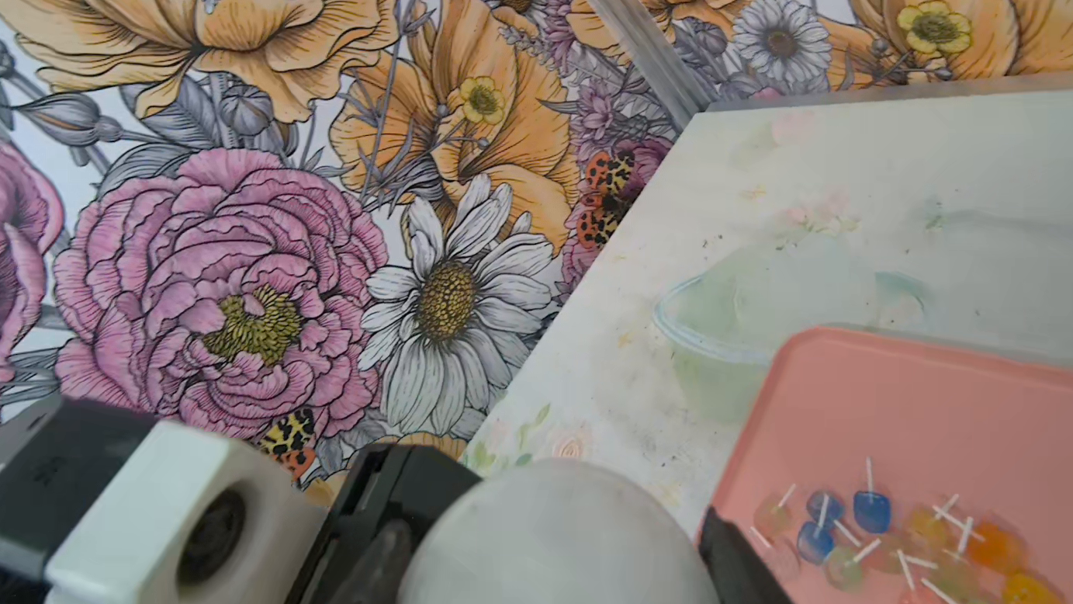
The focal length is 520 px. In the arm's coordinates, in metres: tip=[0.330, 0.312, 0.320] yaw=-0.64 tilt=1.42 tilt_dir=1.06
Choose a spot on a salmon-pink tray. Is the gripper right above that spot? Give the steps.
Salmon-pink tray: pixel (1044, 442)
Going straight down, the gripper lands at: (566, 545)
Gap right in the picture ≈ 0.093 m
Gap up in the picture ≈ 0.130 m
Picture right, in the arm's axes = (cos(yaw), sin(yaw)) = (cos(-0.64), sin(-0.64)) = (0.802, -0.597)
Picture up, in the arm's axes = (-sin(yaw), cos(yaw)) = (0.597, 0.802)
Move = gap right × picture right + gap up × picture up = 0.093 × (0.802, -0.597) + 0.130 × (0.597, 0.802) = (0.152, 0.049) m
New position = tip + move = (0.330, 0.312) + (0.152, 0.049) = (0.482, 0.361) m
Distance to move = √(0.152² + 0.049²) = 0.160 m
Lined up (within 0.02 m)? 0.160 ≥ 0.02, so no
